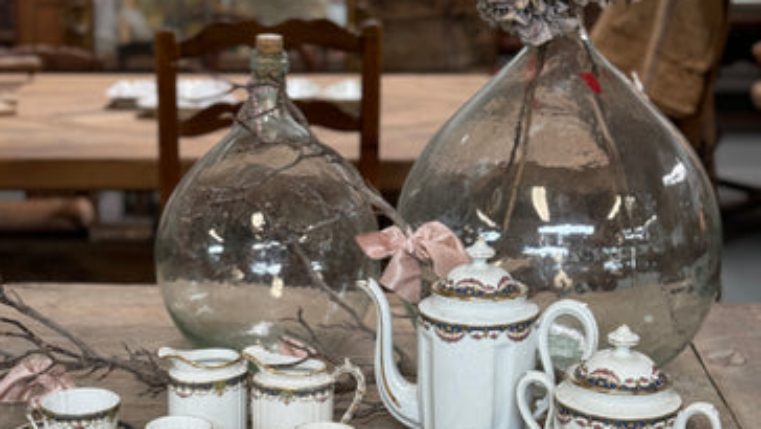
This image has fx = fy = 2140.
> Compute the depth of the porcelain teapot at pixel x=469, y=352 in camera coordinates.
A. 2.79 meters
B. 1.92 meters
B.
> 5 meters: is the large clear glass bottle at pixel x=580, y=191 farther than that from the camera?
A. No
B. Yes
A.
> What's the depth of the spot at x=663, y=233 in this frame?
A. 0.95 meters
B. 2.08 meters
B.
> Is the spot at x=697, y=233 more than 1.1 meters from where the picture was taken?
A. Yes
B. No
A.
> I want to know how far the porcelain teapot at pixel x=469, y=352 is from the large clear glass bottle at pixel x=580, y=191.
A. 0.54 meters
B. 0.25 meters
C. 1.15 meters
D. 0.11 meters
B.
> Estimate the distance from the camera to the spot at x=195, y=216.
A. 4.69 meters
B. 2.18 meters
B.
